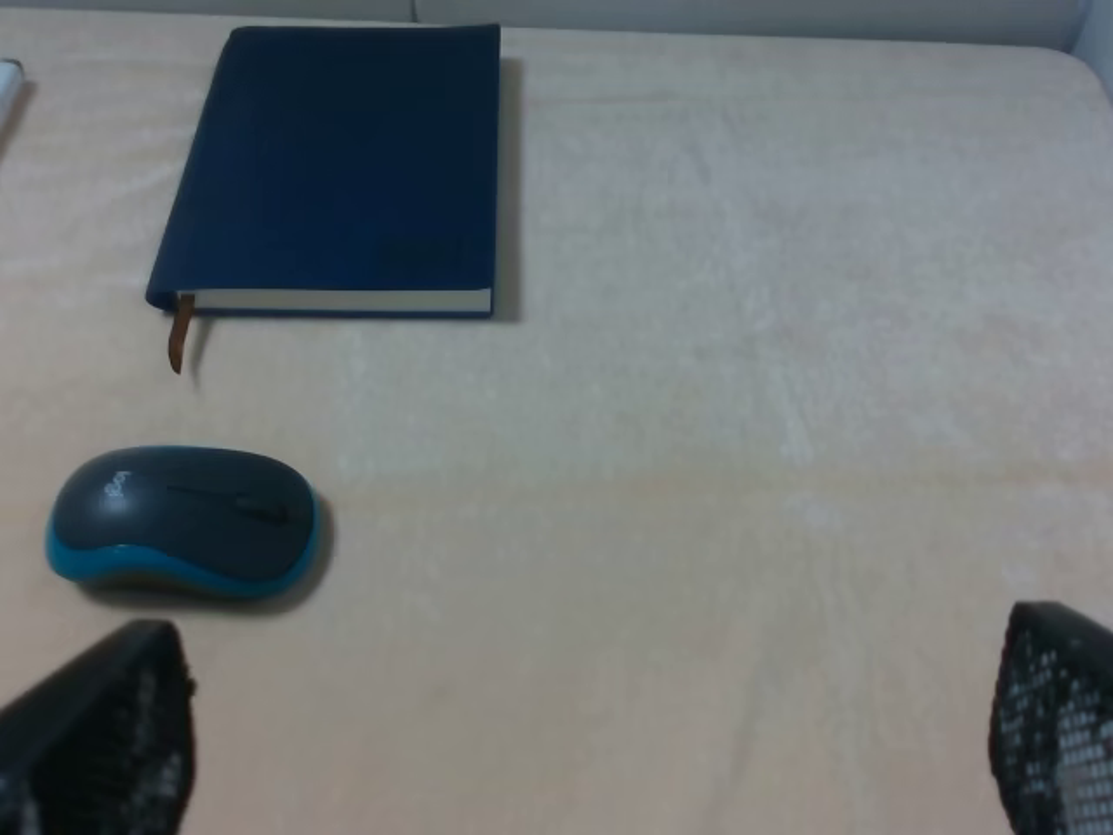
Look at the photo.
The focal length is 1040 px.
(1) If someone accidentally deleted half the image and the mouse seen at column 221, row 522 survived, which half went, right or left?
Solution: right
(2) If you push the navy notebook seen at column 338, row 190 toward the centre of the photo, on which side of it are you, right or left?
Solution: left
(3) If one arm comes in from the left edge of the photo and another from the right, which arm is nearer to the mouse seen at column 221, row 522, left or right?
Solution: left
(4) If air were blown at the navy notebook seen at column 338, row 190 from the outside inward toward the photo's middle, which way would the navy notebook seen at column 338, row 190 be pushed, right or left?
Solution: right
